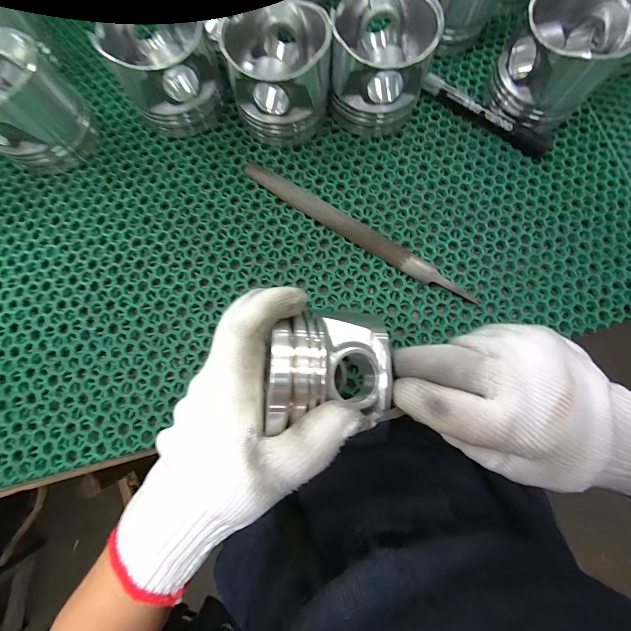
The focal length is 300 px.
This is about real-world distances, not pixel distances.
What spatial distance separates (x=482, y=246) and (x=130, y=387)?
330mm

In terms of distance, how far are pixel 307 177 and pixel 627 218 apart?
0.982 ft

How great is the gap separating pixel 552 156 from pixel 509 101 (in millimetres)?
68

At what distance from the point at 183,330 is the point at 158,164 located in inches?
6.59

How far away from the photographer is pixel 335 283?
26.9 centimetres

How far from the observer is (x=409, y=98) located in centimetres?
26.1

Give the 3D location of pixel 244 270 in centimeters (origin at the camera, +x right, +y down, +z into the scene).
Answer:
(-6.4, -4.1, 27.0)

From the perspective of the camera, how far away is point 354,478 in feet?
0.985

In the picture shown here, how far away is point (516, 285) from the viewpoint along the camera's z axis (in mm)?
269

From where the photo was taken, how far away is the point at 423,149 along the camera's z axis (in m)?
0.291

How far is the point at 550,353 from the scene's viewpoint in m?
0.159

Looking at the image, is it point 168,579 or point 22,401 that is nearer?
point 168,579

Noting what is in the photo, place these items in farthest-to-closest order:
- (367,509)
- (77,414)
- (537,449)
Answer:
(367,509), (77,414), (537,449)

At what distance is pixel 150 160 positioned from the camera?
0.287m

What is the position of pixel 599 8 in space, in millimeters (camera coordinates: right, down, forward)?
(235, -254, 241)

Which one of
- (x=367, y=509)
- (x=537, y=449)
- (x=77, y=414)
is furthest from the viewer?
(x=367, y=509)

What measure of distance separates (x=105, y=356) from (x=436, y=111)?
38.9 centimetres

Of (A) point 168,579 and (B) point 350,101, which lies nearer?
(A) point 168,579

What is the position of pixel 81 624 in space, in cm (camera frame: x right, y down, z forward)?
(-11.4, 15.1, 15.3)

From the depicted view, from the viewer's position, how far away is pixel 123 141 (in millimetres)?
292

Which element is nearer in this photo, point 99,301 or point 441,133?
point 99,301

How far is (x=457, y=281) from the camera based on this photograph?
0.885 feet

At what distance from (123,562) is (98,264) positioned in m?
0.228
